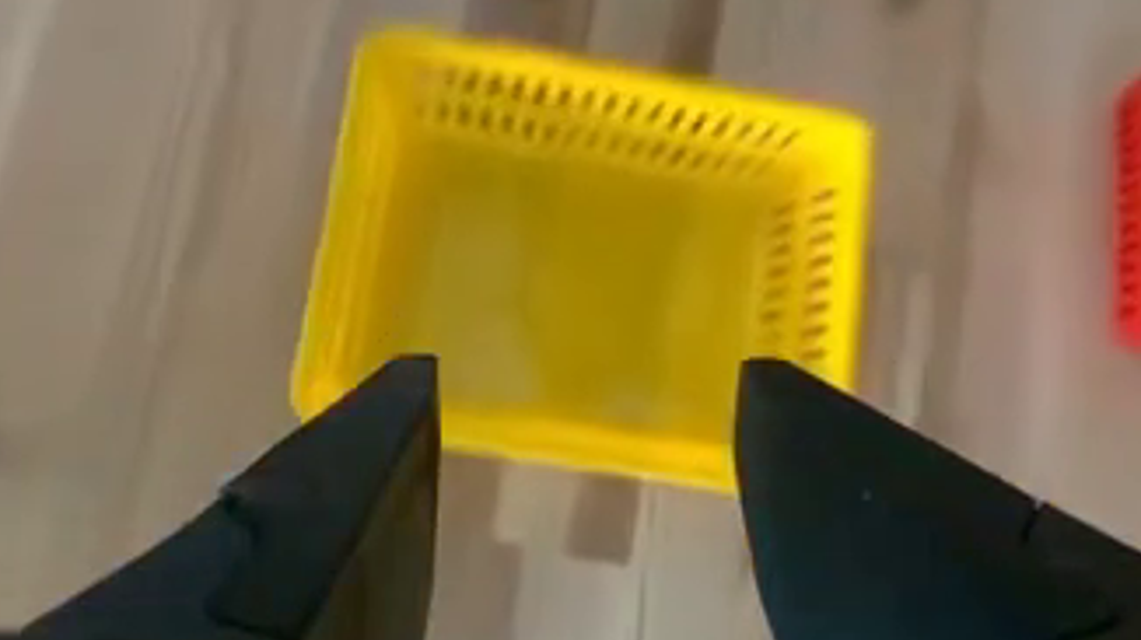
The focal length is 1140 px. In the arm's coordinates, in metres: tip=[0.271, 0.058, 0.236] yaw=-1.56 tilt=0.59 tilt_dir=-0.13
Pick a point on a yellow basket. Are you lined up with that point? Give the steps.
Yellow basket: pixel (593, 239)
Where the gripper would land: (466, 468)
Offset right in the picture ≈ 0.042 m
Offset up in the picture ≈ 0.075 m
Picture right, in the arm's axes = (cos(yaw), sin(yaw)) = (cos(-1.56), sin(-1.56)) = (0.011, -1.000)
Picture up, in the arm's axes = (-sin(yaw), cos(yaw)) = (1.000, 0.011)
Move = offset right · picture right + offset up · picture up = 0.042 · (0.011, -1.000) + 0.075 · (1.000, 0.011) = (0.075, -0.041) m
New position = tip + move = (0.271, 0.058) + (0.075, -0.041) = (0.346, 0.017) m
Distance to move = √(0.075² + (-0.041)²) = 0.085 m
Lined up (within 0.02 m)? 0.085 ≥ 0.02, so no
